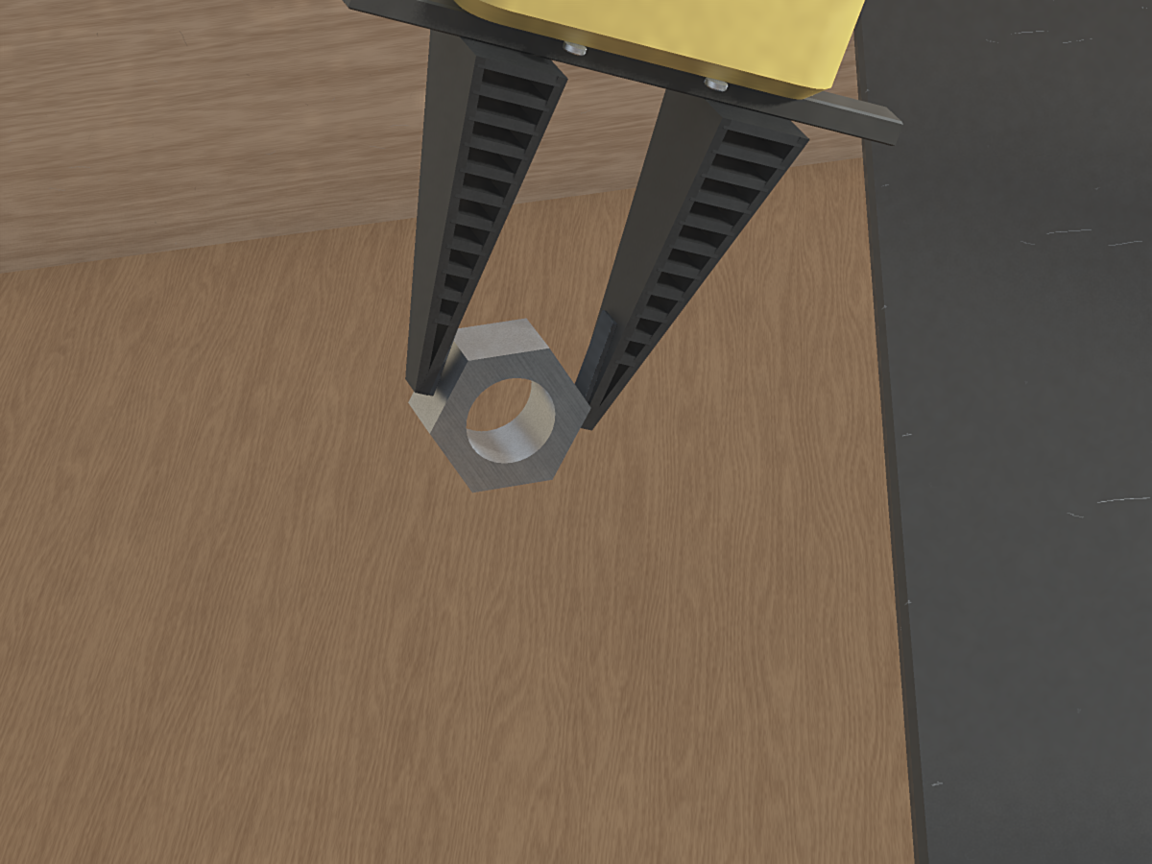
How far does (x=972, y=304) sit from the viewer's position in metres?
1.239

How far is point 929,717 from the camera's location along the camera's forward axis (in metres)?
0.990

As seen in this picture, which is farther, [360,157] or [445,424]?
[360,157]

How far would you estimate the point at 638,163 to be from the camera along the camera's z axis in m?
3.418

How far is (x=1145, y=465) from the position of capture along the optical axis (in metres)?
1.122

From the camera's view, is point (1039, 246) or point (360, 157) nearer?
point (1039, 246)

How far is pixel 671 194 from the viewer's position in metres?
0.944

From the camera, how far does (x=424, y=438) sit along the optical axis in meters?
2.953

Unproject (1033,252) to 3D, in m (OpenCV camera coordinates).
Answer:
(0.134, -0.052, 1.277)

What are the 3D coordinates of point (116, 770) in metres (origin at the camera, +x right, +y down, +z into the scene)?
(-0.264, 0.194, 2.500)

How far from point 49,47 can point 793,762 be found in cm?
106.9

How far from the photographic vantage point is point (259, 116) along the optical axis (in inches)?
130.95

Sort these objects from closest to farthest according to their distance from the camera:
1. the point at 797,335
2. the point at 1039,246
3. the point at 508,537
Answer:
the point at 1039,246
the point at 508,537
the point at 797,335

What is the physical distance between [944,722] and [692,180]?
5.62 inches

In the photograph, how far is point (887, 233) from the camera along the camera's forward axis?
51.18 inches

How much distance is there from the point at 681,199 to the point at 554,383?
50mm

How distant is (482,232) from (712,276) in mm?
2295
